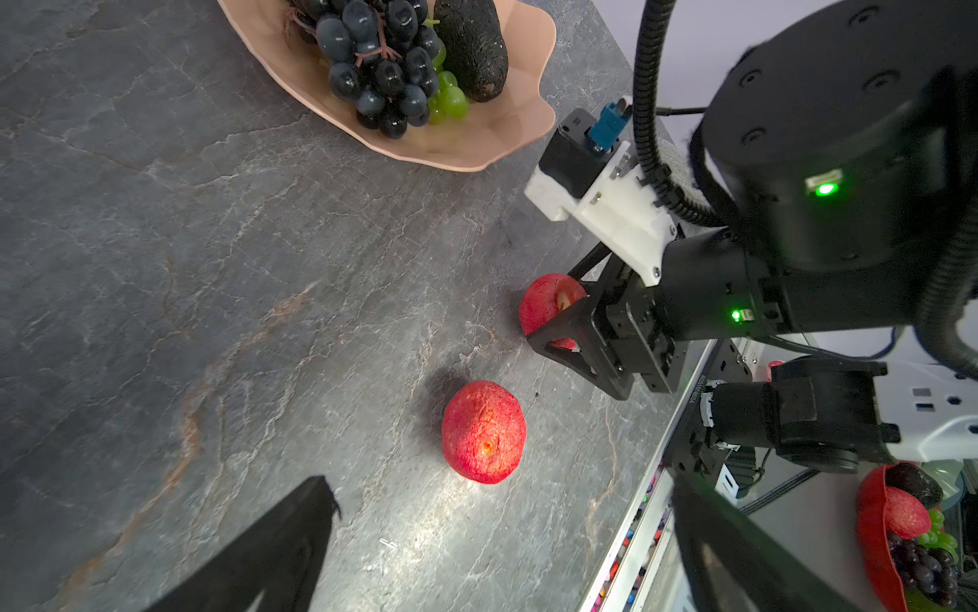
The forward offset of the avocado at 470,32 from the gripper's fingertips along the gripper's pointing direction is 25.3 cm.
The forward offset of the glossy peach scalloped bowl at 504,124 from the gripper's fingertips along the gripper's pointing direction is 25.7 cm.
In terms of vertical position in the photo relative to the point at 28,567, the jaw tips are further up.
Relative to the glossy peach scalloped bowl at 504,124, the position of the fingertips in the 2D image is lower.
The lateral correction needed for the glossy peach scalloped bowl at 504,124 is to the right.
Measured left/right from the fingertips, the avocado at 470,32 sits 1.4 cm to the left.
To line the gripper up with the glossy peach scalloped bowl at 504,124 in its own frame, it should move 1.3 cm to the right and 8.2 cm up.
